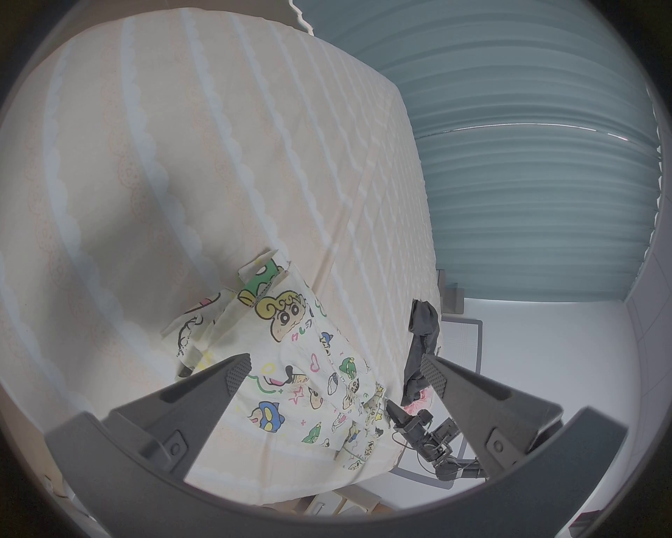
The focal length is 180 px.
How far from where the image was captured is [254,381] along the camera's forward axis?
13.5 centimetres

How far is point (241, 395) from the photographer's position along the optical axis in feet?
0.419

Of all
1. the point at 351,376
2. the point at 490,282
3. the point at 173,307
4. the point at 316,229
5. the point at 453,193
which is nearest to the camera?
the point at 173,307

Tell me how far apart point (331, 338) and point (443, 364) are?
18.0 cm

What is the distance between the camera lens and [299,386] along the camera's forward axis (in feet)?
0.593

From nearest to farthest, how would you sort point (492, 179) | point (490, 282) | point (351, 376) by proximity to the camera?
1. point (351, 376)
2. point (492, 179)
3. point (490, 282)

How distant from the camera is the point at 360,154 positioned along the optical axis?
0.338 metres

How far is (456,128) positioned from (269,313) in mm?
1452

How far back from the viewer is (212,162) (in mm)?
128

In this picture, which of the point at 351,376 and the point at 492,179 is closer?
the point at 351,376

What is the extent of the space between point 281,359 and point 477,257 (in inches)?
73.76

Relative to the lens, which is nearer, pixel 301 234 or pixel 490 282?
pixel 301 234

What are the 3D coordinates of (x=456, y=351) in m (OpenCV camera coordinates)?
(1.096, 0.744, 1.363)

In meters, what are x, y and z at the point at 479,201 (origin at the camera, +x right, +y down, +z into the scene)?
(1.085, -0.510, 1.092)

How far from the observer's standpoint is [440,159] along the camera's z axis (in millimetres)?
1048

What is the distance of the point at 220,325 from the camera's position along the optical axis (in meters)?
0.115

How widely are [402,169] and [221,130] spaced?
649mm

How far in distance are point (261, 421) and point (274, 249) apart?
177mm

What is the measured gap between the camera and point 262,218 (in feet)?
0.576

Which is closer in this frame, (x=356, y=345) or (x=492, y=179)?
(x=356, y=345)

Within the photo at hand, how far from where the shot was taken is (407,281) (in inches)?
24.22

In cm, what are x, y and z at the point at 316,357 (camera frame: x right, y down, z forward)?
(-2.0, 9.6, 18.4)

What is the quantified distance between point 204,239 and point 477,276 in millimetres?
2107
